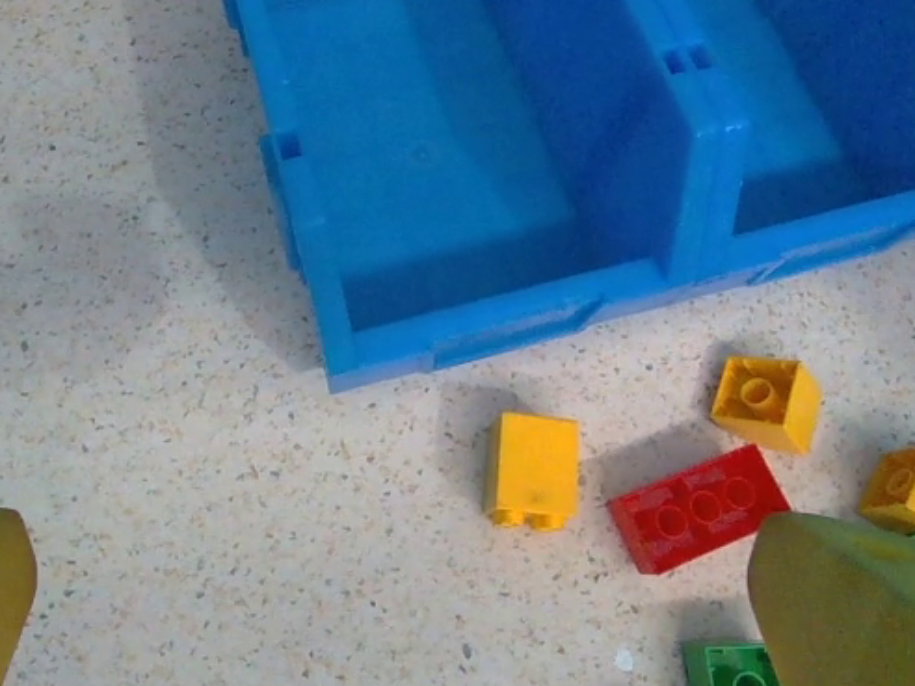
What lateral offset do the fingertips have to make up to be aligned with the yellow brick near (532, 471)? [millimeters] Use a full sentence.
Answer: Lining my fingers up with the yellow brick near (532, 471) takes a sideways move of 57 mm right.
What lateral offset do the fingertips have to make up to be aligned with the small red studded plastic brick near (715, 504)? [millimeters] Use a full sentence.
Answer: Lining my fingers up with the small red studded plastic brick near (715, 504) takes a sideways move of 132 mm right.
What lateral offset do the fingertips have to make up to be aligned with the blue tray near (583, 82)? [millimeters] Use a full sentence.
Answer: Lining my fingers up with the blue tray near (583, 82) takes a sideways move of 82 mm right.
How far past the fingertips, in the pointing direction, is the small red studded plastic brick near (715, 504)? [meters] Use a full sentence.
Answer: The fingertips would draw level with the small red studded plastic brick near (715, 504) after a forward move of 0.153 m.
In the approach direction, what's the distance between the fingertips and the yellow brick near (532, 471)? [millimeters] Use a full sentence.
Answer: The axial distance from the jaws to the yellow brick near (532, 471) is 154 mm.
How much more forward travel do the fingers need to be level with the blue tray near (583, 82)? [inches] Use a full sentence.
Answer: Measured along the approach axis, the fingertips are short of the blue tray near (583, 82) by 9.9 in.
